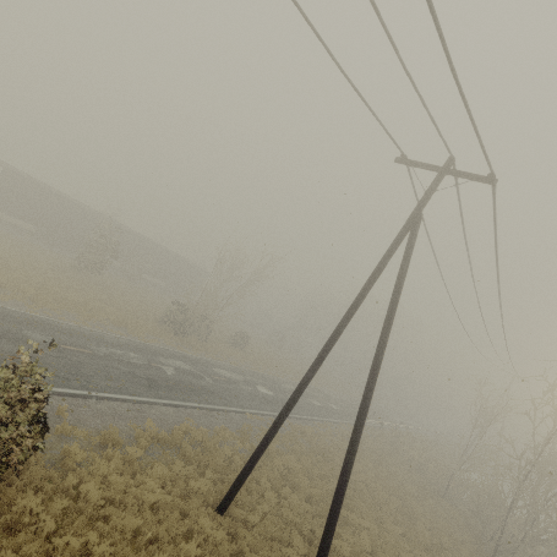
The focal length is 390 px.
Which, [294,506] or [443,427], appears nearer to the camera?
[294,506]

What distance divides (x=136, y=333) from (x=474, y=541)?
23.5 m

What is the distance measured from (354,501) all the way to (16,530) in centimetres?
1350

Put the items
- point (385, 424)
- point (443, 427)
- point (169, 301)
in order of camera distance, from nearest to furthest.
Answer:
point (385, 424) → point (169, 301) → point (443, 427)

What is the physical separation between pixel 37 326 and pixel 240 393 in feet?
40.4

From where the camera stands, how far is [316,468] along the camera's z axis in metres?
19.2

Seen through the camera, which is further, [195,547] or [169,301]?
[169,301]

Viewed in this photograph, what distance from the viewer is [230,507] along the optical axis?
11.8m

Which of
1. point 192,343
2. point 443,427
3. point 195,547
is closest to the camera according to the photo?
point 195,547

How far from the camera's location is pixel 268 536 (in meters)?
11.3

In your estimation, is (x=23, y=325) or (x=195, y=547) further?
(x=23, y=325)

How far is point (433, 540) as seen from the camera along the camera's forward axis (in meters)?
18.3

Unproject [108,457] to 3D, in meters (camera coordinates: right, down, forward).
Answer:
(-5.11, 5.40, 11.00)

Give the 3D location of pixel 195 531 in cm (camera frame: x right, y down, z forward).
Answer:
(-227, 693, 993)

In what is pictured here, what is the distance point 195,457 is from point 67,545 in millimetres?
6126

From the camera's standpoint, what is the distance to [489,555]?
19445mm

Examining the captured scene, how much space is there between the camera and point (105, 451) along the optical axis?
37.2ft

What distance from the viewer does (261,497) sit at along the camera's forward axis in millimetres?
13907

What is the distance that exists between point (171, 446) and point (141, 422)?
62.7 inches
